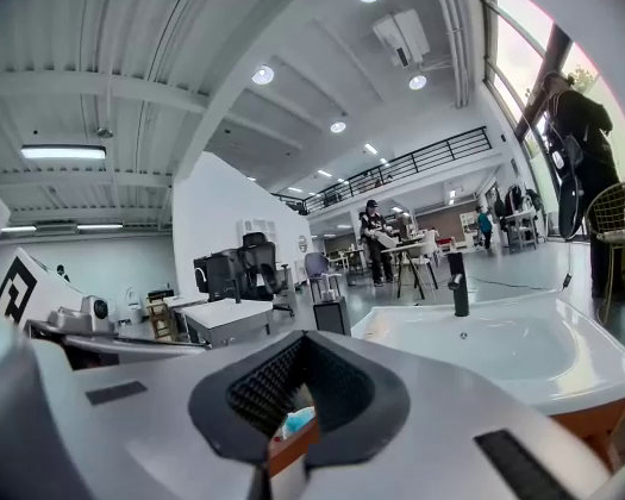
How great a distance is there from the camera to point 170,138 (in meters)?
1.786

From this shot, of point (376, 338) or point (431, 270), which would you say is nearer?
point (376, 338)

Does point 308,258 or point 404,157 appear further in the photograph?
point 404,157

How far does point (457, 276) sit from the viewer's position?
15.09 inches

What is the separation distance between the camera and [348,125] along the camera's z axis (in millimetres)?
6230

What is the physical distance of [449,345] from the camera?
0.372 m

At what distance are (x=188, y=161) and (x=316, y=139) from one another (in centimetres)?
659.6

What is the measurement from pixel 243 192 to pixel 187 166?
2007 millimetres

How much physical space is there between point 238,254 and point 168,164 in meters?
2.000

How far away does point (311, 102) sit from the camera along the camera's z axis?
526.2 cm

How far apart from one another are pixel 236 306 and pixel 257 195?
154.37 inches

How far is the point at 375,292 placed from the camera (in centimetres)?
271.5

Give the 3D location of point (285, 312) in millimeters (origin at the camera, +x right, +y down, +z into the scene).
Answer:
(-398, 919, 2560)

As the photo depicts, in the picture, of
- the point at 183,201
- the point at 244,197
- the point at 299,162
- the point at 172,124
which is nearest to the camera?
the point at 172,124

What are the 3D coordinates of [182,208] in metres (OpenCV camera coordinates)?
(-2.069, -0.644, 2.456)

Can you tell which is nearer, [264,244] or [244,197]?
[264,244]

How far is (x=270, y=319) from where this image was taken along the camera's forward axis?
1016 millimetres

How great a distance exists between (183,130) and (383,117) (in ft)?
21.317

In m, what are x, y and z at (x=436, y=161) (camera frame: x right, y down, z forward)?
(3.827, -2.691, 4.578)

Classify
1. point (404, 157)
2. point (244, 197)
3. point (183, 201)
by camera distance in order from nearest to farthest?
1. point (183, 201)
2. point (244, 197)
3. point (404, 157)

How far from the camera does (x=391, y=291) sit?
254.5 cm

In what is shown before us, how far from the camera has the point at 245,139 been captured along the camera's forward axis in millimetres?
6203

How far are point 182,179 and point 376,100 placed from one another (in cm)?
677.4
